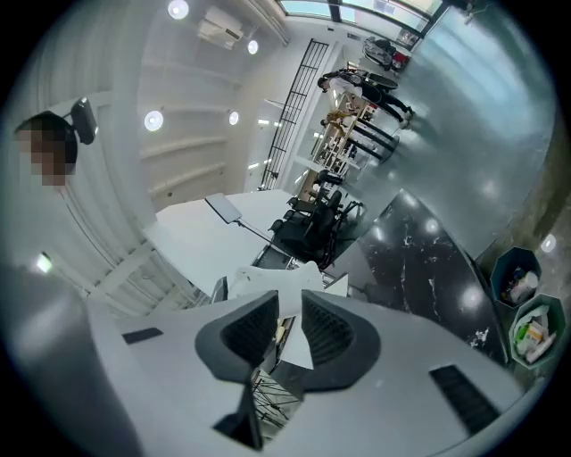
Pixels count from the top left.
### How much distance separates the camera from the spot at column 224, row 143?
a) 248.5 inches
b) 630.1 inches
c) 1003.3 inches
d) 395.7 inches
a

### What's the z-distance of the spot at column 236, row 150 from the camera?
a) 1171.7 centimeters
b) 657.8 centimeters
b

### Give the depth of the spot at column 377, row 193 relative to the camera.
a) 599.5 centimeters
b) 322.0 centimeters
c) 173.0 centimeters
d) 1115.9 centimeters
c

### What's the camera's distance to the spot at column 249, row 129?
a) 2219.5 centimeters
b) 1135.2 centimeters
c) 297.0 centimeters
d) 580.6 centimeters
d

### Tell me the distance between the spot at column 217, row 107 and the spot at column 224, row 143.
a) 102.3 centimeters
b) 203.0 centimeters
b

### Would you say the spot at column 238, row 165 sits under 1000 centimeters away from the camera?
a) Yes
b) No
a

